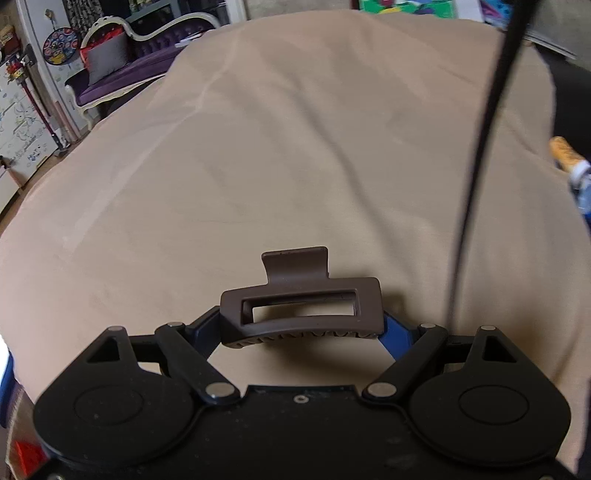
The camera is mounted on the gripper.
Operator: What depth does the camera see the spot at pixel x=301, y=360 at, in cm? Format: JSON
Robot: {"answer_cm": 15.9}
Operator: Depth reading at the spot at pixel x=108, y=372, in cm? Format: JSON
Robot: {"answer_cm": 5.2}
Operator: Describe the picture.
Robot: A black gripper holds a brown claw-style clip above a large beige cloth surface, with a sofa in the background.
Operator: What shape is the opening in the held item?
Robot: Roughly rectangular
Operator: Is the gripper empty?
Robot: No, it's holding something.
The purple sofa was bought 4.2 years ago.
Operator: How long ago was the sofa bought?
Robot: The sofa was bought 4.2 years ago.
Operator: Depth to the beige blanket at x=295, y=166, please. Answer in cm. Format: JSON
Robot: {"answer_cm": 25.4}
